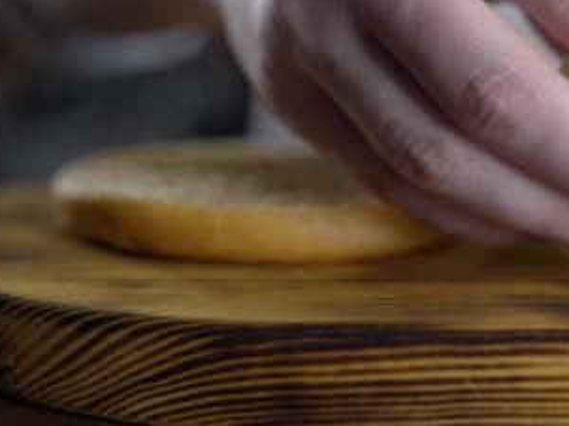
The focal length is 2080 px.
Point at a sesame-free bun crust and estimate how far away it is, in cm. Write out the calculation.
Pixel: (230, 206)
Edge pixels: (53, 187), (441, 236)
Size in the image = √((441 - 53)² + (236 - 187)²) = 391 px
Actual size ≈ 10.6 cm
Depth = focal length × actual size / size in the image = 2080 × 10.6 / 391 = 56.4 cm
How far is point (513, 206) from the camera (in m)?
0.51
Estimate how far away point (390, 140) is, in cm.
49.9
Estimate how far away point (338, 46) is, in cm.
49.7
